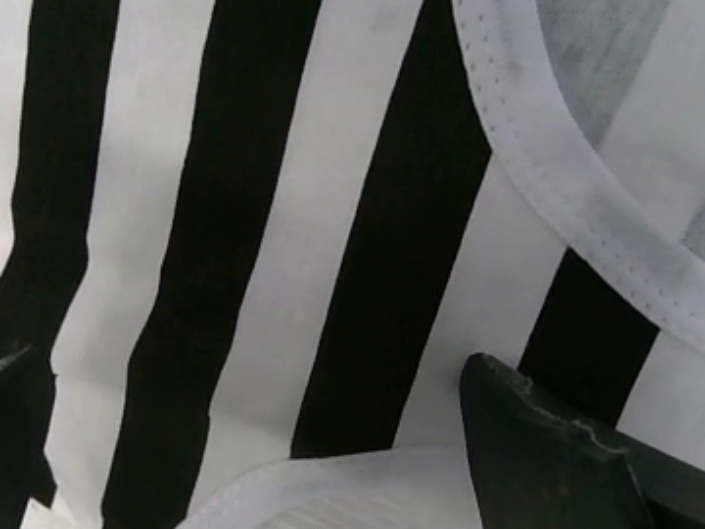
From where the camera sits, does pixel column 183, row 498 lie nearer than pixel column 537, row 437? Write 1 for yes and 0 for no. 0
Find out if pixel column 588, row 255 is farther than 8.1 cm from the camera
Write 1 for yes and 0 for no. 1
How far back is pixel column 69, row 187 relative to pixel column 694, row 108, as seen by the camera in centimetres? From the viewpoint, pixel column 69, row 187 is farther than pixel column 694, row 108 by approximately 3.4 cm.
